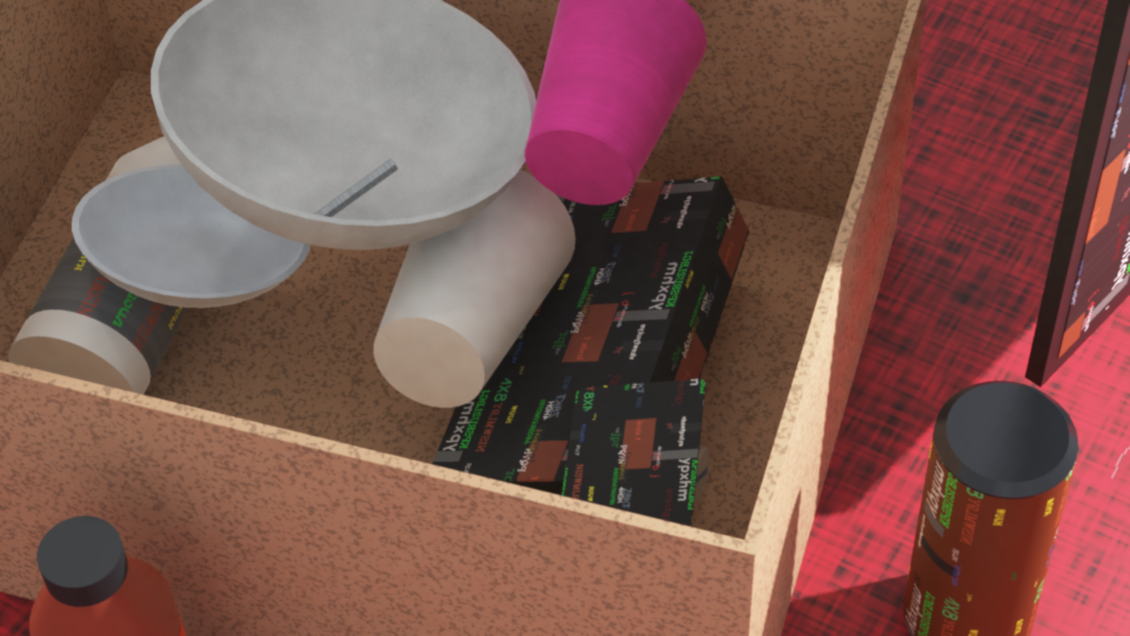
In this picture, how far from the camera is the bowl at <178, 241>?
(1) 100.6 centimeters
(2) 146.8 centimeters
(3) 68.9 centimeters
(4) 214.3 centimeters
1
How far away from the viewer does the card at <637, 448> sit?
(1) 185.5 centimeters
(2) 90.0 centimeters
2
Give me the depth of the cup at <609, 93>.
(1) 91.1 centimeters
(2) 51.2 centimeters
1
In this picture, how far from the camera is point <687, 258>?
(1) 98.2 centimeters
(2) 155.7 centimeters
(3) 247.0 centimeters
1
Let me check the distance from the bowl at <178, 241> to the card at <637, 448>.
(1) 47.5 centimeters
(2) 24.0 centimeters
2
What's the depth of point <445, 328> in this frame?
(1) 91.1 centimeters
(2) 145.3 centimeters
1
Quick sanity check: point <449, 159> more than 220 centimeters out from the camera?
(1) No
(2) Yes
1
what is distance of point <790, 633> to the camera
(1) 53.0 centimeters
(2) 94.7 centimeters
2
